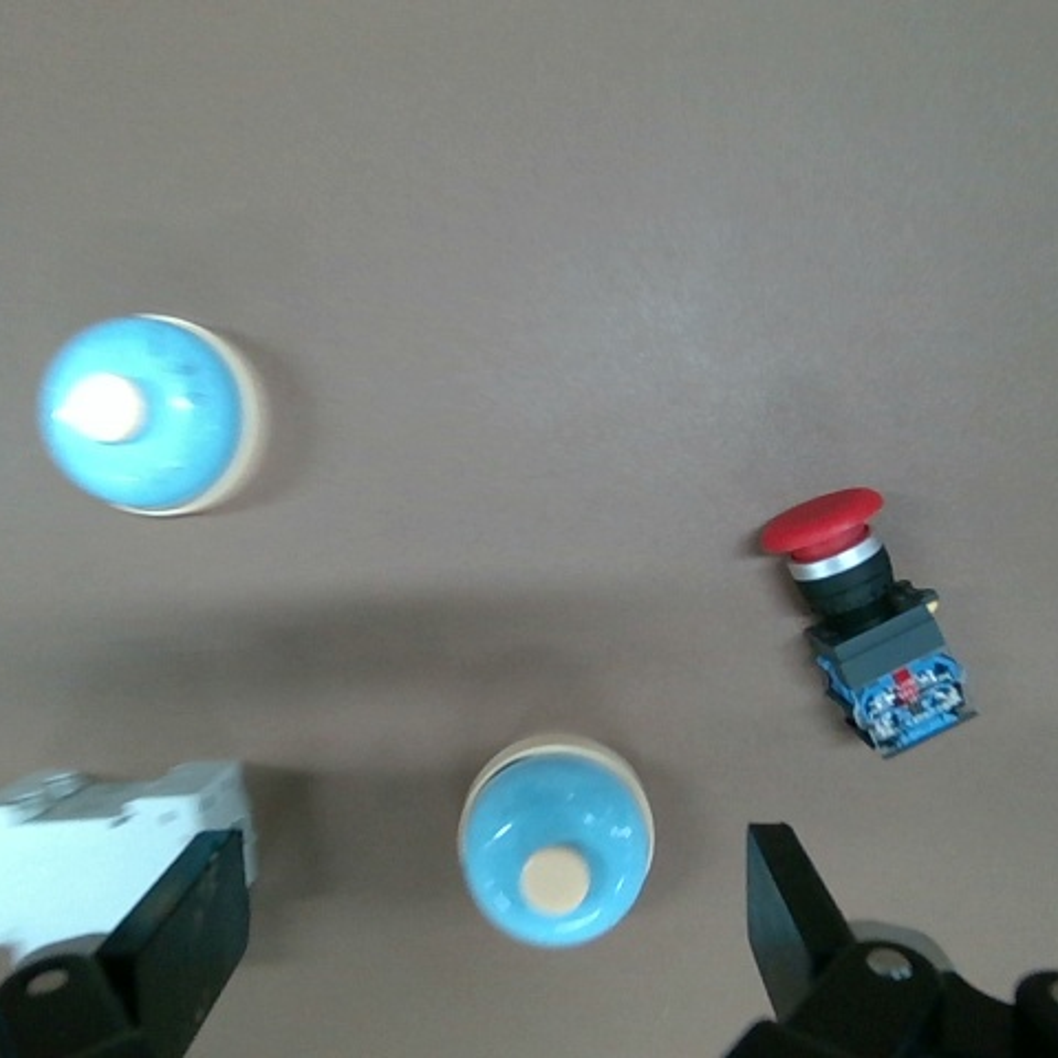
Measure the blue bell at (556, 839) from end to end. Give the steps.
Physical size ≈ 6.3 cm
Opposite edges: (556, 737), (556, 946)
Size in the image = 946 - 737 = 209 px
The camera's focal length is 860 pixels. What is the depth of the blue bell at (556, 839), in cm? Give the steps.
Distance from the camera = focal length × physical size / size in the image = 860 × 6.3 / 209 = 25.9 cm
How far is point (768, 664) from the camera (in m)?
0.29
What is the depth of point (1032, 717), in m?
0.29
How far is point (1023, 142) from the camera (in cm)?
27.6
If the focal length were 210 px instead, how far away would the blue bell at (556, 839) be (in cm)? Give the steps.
Distance from the camera = focal length × physical size / size in the image = 210 × 6.3 / 209 = 6.3 cm
